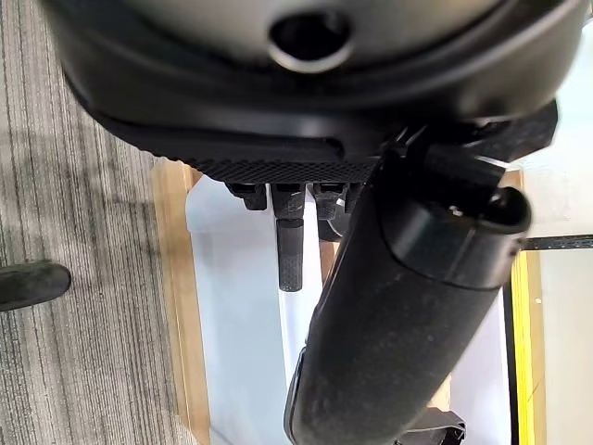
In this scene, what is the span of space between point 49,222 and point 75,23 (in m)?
0.57

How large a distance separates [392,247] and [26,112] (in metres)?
0.64

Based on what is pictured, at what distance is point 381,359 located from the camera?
7.6 cm

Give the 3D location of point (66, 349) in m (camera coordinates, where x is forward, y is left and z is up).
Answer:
(0.461, 0.403, -0.189)

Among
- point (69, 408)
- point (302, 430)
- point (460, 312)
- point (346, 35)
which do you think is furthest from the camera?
point (69, 408)

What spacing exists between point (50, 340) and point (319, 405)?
1.861ft

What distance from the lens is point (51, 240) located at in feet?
1.49

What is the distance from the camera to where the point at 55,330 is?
45.4cm

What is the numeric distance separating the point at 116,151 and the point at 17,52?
201mm

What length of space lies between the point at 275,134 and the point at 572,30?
5.1 centimetres

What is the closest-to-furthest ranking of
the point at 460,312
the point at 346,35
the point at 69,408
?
1. the point at 346,35
2. the point at 460,312
3. the point at 69,408

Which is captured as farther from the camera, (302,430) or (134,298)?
(134,298)

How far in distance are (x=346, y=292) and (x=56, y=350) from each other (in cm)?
59.2

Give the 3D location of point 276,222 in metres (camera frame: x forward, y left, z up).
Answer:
(0.165, 0.020, 0.008)

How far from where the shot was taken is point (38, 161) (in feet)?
1.47

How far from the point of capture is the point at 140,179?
1.747 feet

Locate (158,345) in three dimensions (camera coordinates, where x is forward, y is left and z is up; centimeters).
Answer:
(54.0, 29.1, -21.1)

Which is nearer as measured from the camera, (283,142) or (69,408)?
(283,142)

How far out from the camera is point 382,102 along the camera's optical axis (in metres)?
0.05

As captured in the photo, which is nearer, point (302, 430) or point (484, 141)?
point (484, 141)

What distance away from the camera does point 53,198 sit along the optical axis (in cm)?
45.8

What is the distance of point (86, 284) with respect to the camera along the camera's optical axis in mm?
480

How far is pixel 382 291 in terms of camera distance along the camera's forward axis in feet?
0.23
